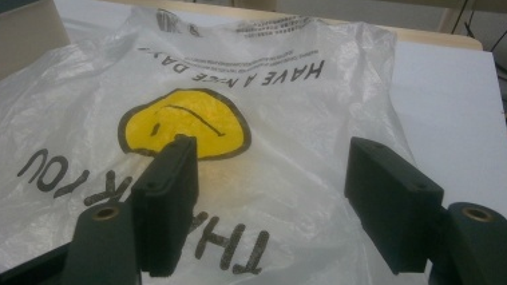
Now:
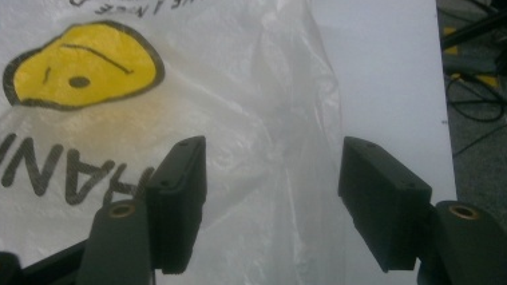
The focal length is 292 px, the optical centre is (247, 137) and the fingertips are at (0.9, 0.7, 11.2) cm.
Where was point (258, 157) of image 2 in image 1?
[337, 228]
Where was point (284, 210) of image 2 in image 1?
out of view
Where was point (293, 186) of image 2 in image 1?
[370, 262]
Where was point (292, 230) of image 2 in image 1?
out of view
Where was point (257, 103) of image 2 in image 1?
[336, 178]
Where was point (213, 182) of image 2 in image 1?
[298, 247]
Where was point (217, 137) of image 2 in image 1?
[300, 204]
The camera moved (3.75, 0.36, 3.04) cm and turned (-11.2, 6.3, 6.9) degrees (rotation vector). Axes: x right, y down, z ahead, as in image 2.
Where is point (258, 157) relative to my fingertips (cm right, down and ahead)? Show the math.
Same point in image 1: (337, 228)
Lens distortion: small
With the camera's turn undone = (337, 228) rotated by (11.2, -6.3, -6.9) degrees = (306, 158)
Shift in x = 306 - 258 = 48 px
Pixels from centre = 306 - 247 = 59 px
Depth = (focal length * move right - pixels from centre * move ahead) / shift = (292 * 3.75 - 59 * 3.04) / 48 = (1095 - 179.36) / 48 = 915.64 / 48 = 19.1 cm
Right of the camera = (x - centre x) * depth / focal length = (258 - 247) * 19.1 / 292 = 0.7 cm
Down from the camera = (y - centre y) * depth / focal length = (157 - 137) * 19.1 / 292 = 1.3 cm
From the fingertips = (right, down, depth) - fingertips = (0.7, 1.3, 19.1) - (0.9, 0.7, 11.2) = (-0.2, 0.6, 7.9) cm
Between the fingers? no
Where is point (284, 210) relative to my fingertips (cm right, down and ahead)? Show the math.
Same point in image 1: out of view, so can't triangulate
Depth ~ 16.4 cm
Right of the camera = (x - centre x) * depth / focal length = (284 - 247) * 16.4 / 292 = 2.1 cm
Down from the camera = (y - centre y) * depth / focal length = (210 - 137) * 16.4 / 292 = 4.1 cm
From the fingertips = (right, down, depth) - fingertips = (2.1, 4.1, 16.4) - (0.9, 0.7, 11.2) = (1.2, 3.4, 5.2) cm
Between the fingers? no
